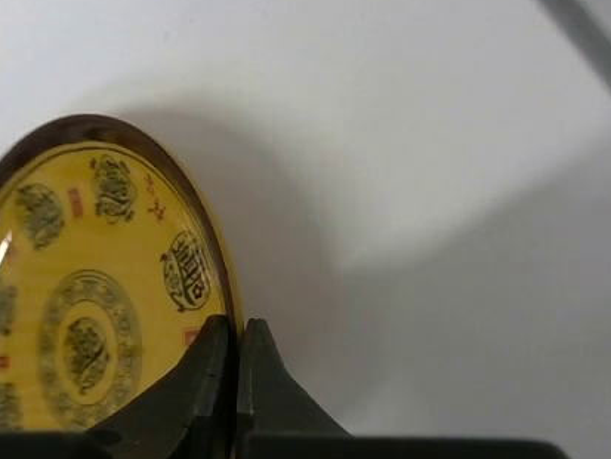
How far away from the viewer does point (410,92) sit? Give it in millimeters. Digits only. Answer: 172
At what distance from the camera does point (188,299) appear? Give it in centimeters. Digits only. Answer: 16.4
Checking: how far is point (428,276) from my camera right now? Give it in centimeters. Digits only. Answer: 16.7
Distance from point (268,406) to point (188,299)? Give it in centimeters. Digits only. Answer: 8.3
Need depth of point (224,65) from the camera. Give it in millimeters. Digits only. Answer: 192
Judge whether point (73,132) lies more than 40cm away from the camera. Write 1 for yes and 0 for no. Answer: 0
